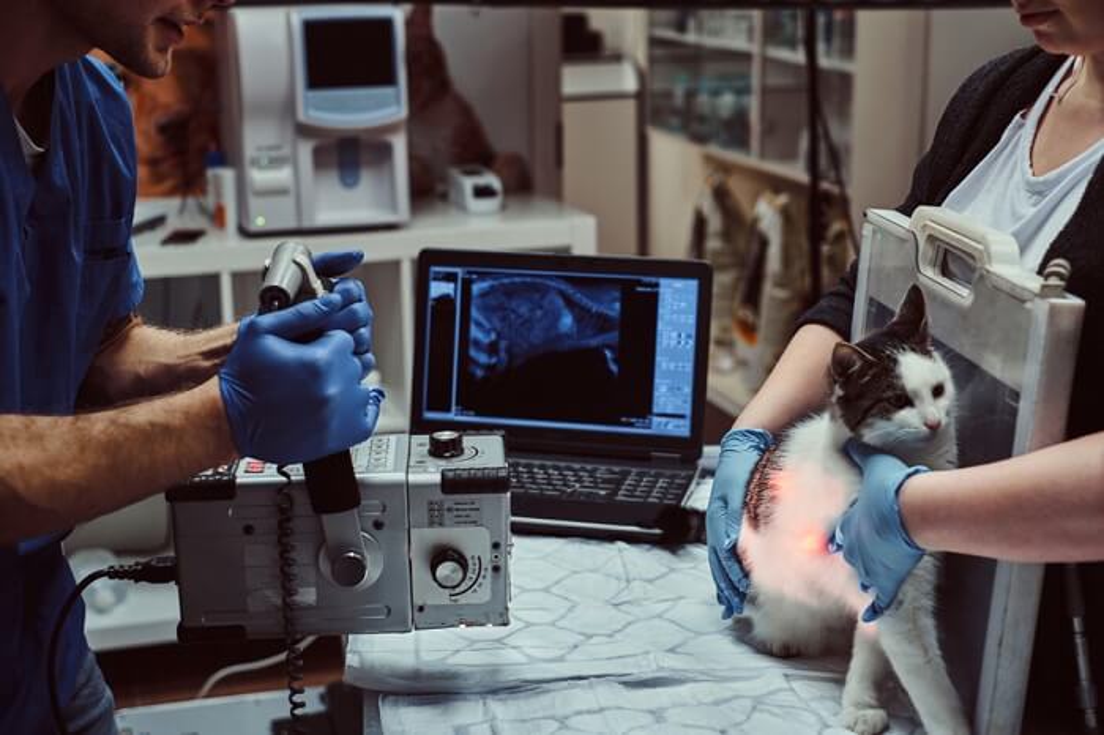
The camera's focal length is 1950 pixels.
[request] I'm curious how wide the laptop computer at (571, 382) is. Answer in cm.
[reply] I'd estimate 38.4 centimetres.
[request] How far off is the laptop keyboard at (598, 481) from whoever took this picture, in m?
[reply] Depth: 2.412 metres.
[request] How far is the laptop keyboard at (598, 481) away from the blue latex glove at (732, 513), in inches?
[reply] Somewhere around 14.3 inches.
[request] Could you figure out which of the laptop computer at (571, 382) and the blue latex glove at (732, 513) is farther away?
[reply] My answer is the laptop computer.
